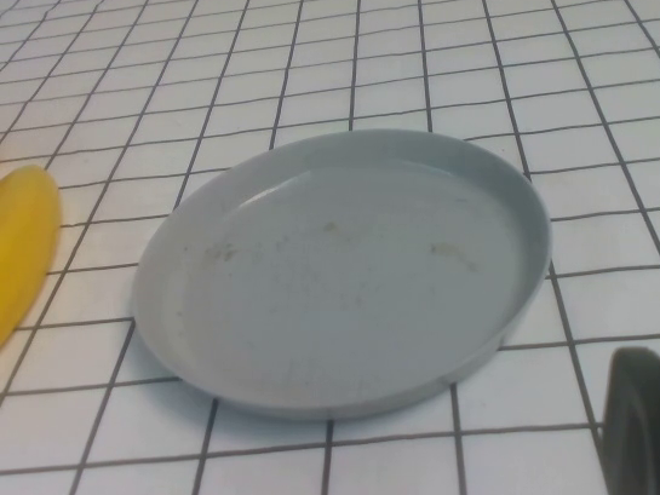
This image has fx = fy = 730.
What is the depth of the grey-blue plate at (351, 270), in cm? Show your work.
Actual size ≈ 18.3 cm
Opposite edges: (134, 297), (548, 253)
Size in the image = sqrt((548 - 134)^2 + (297 - 253)^2) = 416 px
Distance = focal length * actual size / size in the image = 730 * 18.3 / 416 = 32.1 cm
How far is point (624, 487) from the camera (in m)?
0.109
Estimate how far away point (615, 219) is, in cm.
35.0
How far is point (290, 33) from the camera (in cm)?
54.0
